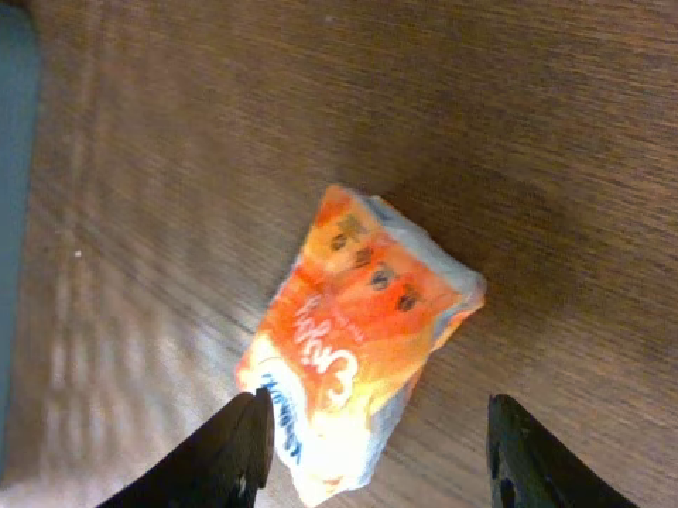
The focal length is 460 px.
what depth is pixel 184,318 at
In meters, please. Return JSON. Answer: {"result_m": 0.204}
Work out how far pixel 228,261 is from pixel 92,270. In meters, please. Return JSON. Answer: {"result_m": 0.104}
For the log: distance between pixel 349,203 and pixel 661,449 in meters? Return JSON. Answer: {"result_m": 0.097}
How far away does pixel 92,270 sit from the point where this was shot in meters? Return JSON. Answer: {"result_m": 0.248}
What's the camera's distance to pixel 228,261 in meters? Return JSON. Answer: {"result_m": 0.188}
